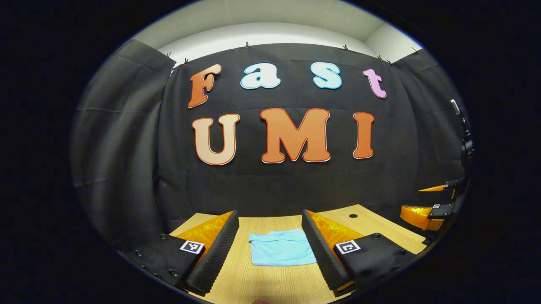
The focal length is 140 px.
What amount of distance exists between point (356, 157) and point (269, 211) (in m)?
0.643

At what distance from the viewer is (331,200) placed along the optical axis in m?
0.759

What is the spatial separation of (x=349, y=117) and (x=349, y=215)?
66.3cm

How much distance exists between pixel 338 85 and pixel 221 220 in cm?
91.3

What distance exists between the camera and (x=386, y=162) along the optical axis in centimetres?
65.8

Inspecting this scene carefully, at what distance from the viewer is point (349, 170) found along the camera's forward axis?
2.379 ft

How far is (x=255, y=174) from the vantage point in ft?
2.427

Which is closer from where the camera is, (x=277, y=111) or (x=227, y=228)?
(x=227, y=228)

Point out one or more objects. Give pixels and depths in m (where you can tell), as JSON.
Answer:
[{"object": "wooden table", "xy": [262, 278]}, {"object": "light blue shirt", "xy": [281, 247], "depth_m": 0.421}]

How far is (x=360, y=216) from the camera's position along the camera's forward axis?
0.562m

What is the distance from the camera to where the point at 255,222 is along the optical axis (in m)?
0.677

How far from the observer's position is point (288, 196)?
754mm

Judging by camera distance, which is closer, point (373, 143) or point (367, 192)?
point (373, 143)

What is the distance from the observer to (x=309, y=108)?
69.8 cm

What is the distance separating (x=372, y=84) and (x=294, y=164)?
879mm

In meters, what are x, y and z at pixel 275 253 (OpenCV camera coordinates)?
(0.020, 0.423, 0.378)

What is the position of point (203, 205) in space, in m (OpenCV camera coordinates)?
(-0.453, 0.397, 0.768)

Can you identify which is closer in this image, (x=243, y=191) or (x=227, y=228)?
(x=227, y=228)
